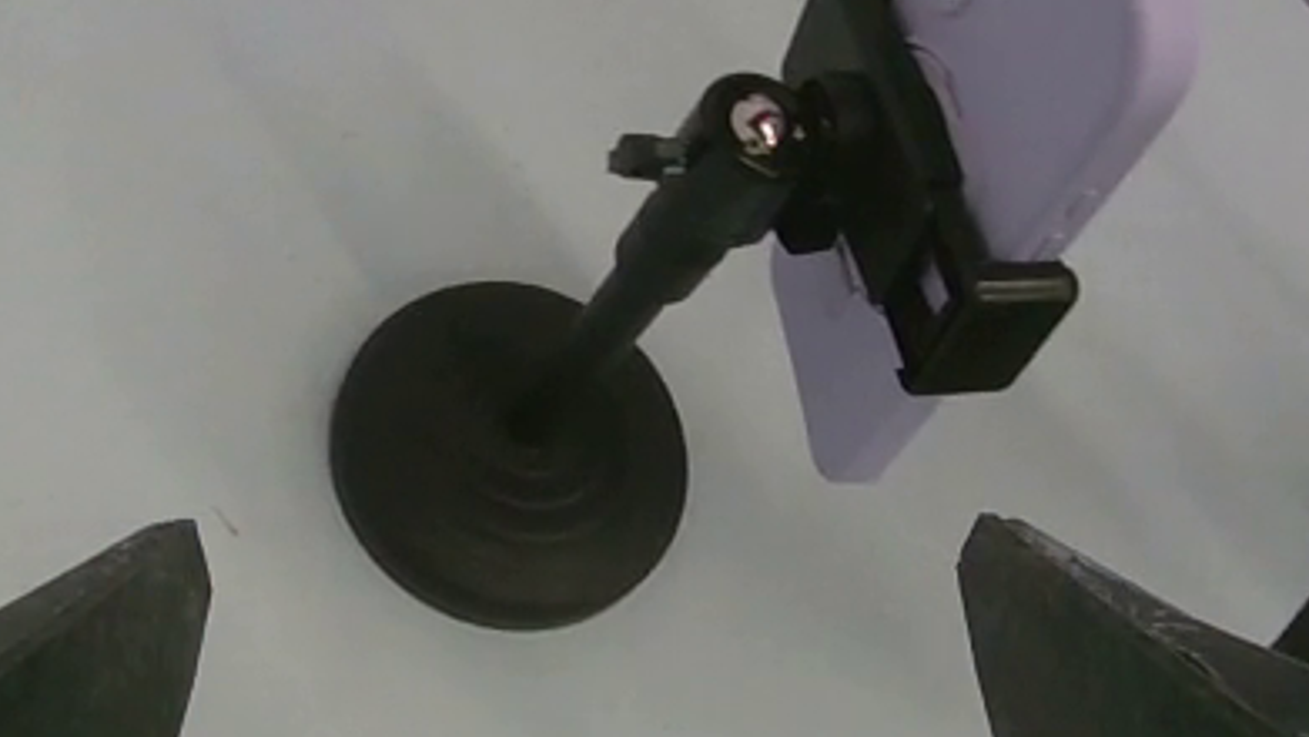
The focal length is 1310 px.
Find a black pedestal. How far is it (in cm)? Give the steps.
Position in the image: (510, 530)
Edge pixels: (363, 351), (653, 568)
Size in the image = sqrt((653 - 363)**2 + (568 - 351)**2) = 362 px
Actual size ~ 11.1 cm
Depth = focal length * actual size / size in the image = 1310 * 11.1 / 362 = 40.2 cm
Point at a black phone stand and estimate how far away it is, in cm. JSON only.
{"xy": [503, 423], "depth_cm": 39.6}
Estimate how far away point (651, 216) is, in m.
0.29
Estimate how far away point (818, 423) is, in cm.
31.1
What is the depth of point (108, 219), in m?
0.41
